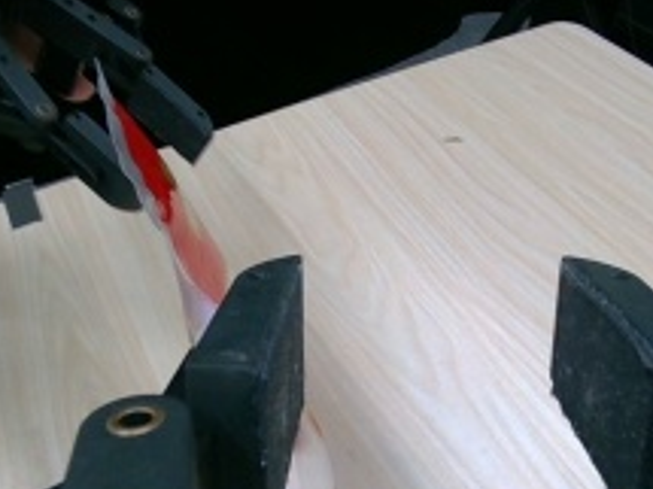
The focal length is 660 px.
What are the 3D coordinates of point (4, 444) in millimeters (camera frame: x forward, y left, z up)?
(358, 169, -106)

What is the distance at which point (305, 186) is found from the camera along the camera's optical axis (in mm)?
489

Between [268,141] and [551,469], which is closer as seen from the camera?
[551,469]

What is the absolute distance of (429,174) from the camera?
0.489 metres

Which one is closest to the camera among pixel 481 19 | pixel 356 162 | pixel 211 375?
pixel 211 375

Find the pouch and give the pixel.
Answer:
(201, 268)

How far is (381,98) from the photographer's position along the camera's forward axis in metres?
0.562

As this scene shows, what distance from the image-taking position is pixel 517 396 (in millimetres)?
353

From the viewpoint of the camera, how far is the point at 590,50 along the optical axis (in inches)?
23.49

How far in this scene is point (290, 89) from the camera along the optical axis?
57.03 inches

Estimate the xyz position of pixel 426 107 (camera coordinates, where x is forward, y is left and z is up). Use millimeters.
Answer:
(549, -84, 113)

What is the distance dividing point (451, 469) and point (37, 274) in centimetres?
29.2

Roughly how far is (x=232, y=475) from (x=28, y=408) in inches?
13.55

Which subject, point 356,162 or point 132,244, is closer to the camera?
point 132,244

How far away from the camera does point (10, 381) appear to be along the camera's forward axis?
386 millimetres

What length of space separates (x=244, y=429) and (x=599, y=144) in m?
0.494

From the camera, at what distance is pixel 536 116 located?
530 mm

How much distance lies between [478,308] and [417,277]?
0.044 meters
